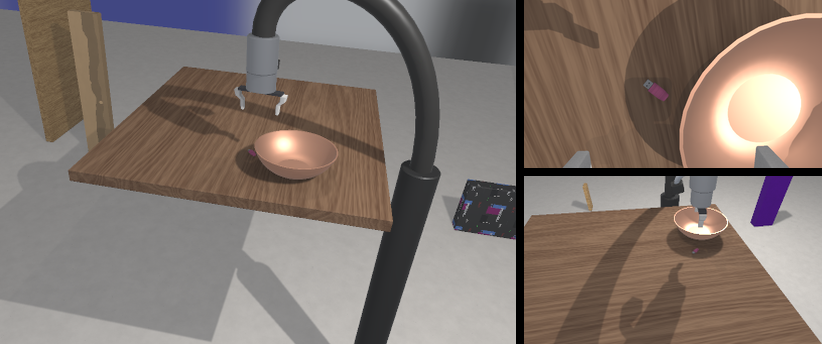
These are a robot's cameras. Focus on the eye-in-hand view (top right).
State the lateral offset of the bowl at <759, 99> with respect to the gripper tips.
Right: 9.2 centimeters.

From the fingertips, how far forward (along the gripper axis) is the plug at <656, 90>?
10.6 centimeters.

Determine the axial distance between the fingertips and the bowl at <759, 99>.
11.3 centimeters.

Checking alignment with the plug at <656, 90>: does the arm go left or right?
Left.

